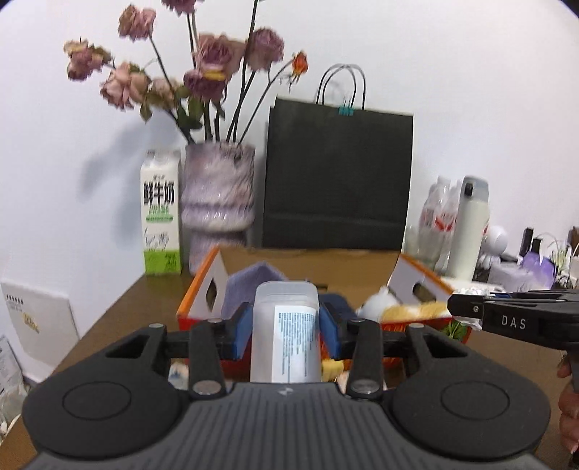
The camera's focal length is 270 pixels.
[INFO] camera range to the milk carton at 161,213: 451 millimeters.
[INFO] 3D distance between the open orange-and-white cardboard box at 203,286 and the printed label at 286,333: 208 millimeters.
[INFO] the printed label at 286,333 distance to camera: 128 millimeters.
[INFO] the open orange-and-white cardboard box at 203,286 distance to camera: 310 millimeters.
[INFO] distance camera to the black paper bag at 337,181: 450 millimeters.
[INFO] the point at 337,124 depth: 434 millimeters.
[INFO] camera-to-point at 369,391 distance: 57 millimeters.
